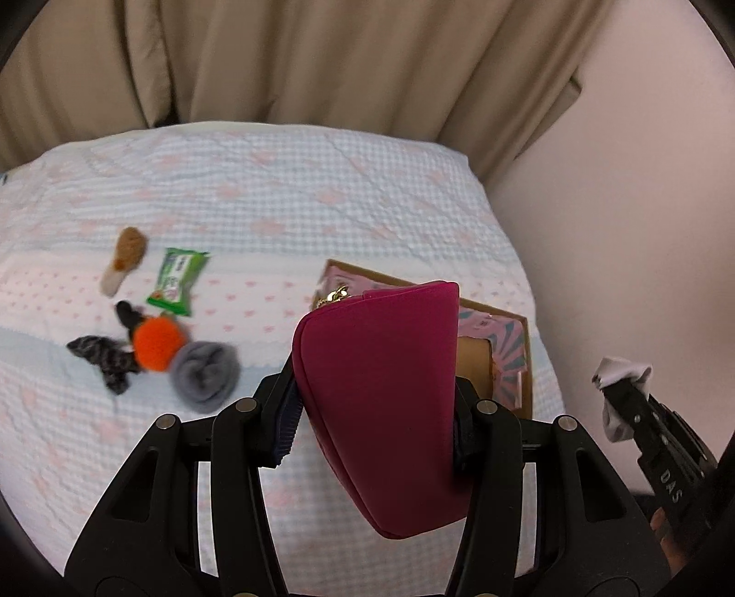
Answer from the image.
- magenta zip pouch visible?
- Yes
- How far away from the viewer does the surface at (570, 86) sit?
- About 0.467 m.
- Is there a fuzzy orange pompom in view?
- Yes
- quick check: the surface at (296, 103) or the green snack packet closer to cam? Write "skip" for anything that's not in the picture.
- Pretty sure it's the green snack packet.
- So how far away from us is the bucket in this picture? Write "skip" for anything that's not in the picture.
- skip
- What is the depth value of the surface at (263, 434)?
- The camera is 0.068 m from the surface at (263, 434).
